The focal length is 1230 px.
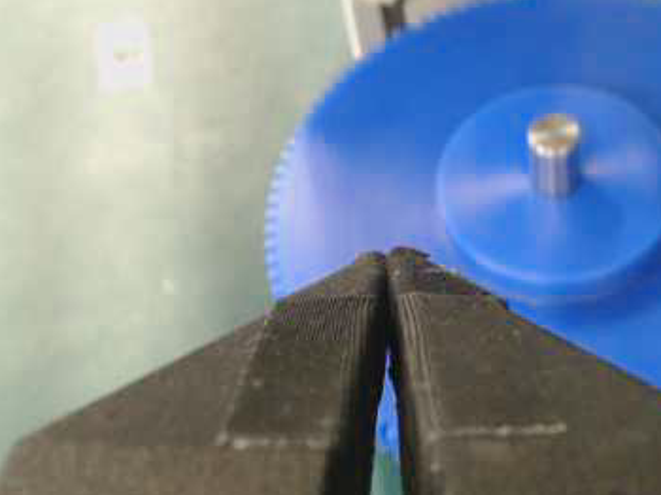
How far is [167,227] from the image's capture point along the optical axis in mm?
388

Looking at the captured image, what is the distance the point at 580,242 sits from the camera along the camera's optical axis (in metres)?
0.286

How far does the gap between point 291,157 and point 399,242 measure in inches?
1.61

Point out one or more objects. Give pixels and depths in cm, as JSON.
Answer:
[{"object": "larger blue gear", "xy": [567, 235], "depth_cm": 28.8}]

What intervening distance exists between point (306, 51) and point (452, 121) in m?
0.108

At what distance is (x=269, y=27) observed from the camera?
0.427 m

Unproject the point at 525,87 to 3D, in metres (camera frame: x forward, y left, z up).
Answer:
(0.325, -0.052, 0.043)

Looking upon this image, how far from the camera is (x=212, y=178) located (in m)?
0.396

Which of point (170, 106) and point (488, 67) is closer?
point (488, 67)

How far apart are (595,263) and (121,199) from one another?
0.570 feet

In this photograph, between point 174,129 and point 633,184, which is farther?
point 174,129

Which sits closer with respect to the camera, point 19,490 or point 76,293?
point 19,490

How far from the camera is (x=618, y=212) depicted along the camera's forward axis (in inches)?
11.36

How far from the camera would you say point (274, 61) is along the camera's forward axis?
41.8 cm

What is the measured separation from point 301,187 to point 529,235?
64 mm

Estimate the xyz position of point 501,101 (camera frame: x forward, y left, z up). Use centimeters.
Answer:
(31.2, -4.4, 3.7)

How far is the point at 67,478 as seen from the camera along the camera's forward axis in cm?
8.3

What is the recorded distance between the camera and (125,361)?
36.4 cm
